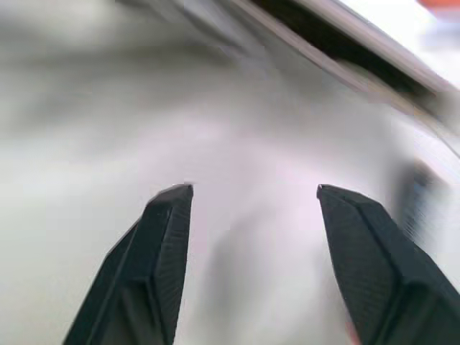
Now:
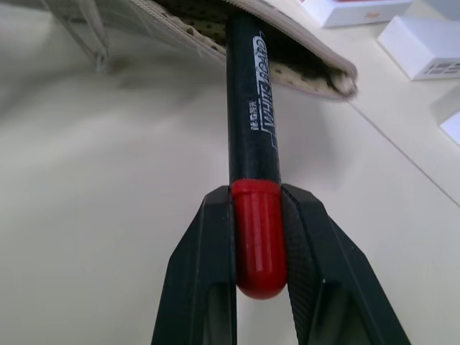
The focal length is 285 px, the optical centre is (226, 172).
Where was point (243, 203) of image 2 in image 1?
on the gripper
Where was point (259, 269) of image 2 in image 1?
moved
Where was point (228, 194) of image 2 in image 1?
on the gripper
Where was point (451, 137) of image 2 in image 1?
out of view
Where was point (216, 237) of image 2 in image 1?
on the gripper
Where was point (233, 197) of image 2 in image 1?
on the gripper
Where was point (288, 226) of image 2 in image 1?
on the gripper
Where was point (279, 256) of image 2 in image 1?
on the gripper
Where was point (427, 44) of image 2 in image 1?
out of view
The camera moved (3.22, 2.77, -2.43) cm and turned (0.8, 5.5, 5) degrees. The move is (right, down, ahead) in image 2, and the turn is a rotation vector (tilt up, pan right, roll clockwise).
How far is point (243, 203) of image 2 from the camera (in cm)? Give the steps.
In image 1: it moves with the camera, so can't triangulate
Estimated depth ~ 8.4 cm
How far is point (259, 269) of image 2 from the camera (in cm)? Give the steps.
In image 1: it moved, so can't triangulate
Estimated depth ~ 7.4 cm
